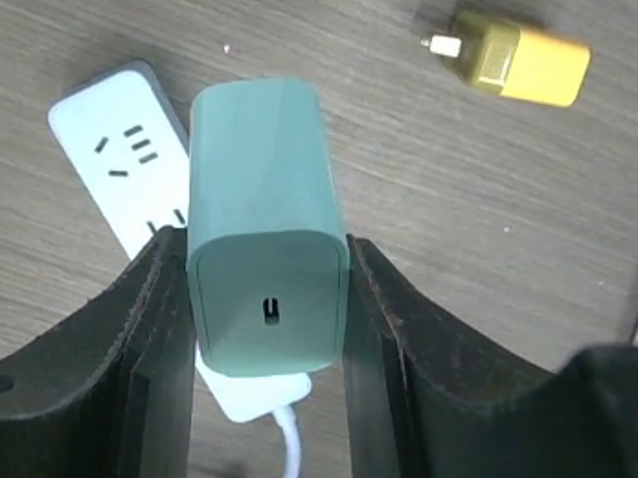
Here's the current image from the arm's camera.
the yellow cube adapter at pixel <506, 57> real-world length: 6.1 cm
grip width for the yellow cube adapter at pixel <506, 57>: 2.7 cm
